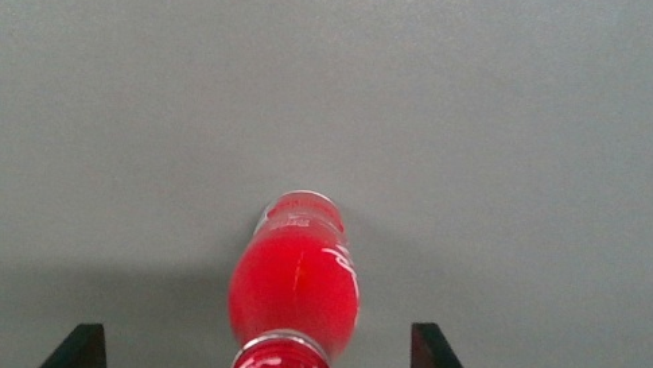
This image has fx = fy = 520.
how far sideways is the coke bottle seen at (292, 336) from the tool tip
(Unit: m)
right by 0.012 m
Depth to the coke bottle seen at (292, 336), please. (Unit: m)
0.142 m
